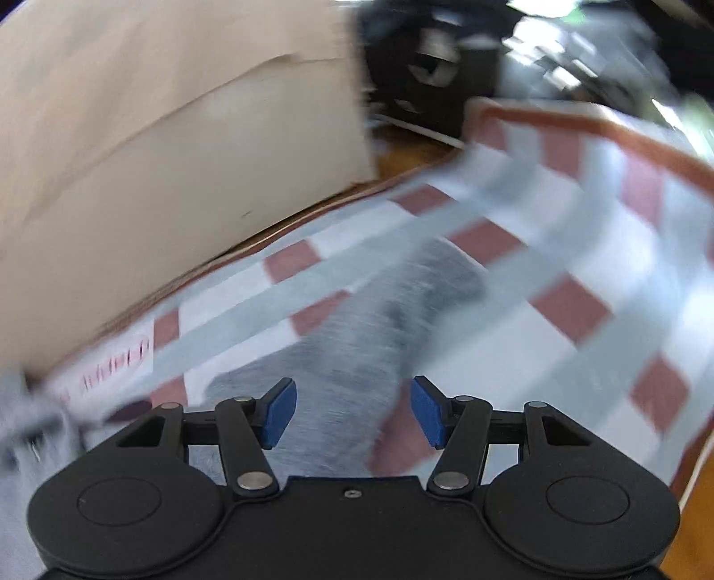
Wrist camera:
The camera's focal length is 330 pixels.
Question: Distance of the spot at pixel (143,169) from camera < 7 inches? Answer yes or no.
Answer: No

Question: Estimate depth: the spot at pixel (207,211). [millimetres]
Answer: 405 millimetres

